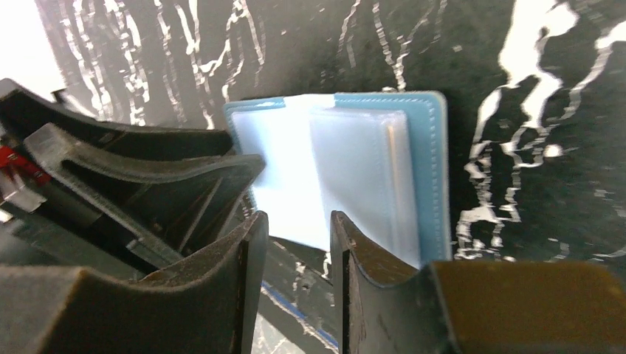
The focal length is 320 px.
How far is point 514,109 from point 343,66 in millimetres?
77

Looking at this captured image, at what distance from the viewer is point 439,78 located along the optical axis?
5.09 inches

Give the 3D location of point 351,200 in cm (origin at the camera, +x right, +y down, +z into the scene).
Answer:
(2.0, 1.1, 17.3)

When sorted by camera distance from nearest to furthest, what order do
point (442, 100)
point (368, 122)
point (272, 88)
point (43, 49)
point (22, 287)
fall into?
1. point (22, 287)
2. point (442, 100)
3. point (368, 122)
4. point (272, 88)
5. point (43, 49)

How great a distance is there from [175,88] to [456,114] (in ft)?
0.754

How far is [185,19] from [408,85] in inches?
6.74

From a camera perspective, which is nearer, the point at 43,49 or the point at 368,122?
the point at 368,122

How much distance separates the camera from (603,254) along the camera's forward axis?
0.117m

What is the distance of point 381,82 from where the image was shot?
146 mm

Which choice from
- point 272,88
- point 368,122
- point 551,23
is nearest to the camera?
point 551,23

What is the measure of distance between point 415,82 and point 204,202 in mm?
124

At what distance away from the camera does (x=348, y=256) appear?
0.092 metres

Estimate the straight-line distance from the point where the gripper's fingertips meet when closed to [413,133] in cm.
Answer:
6.4

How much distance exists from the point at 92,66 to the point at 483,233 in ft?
1.447

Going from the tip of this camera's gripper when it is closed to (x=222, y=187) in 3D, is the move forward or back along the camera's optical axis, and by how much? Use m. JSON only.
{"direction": "forward", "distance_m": 0.042}

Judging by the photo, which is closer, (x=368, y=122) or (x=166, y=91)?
(x=368, y=122)

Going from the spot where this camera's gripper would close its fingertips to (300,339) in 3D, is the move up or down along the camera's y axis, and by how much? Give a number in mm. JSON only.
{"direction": "down", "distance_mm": 136}

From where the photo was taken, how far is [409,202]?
14.9cm

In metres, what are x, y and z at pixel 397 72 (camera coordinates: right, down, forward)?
(0.037, -0.047, 0.140)

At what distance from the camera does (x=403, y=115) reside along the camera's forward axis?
0.439ft

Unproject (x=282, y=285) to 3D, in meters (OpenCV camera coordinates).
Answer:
(-0.029, 0.096, 0.293)

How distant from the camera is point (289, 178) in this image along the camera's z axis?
0.666ft

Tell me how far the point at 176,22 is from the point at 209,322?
232mm

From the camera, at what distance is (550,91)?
10.8cm

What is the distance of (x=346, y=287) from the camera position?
91mm

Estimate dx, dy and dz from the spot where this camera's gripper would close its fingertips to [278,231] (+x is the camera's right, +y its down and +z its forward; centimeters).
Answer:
(-1.8, 2.0, 9.0)

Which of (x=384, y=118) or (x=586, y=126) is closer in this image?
(x=586, y=126)
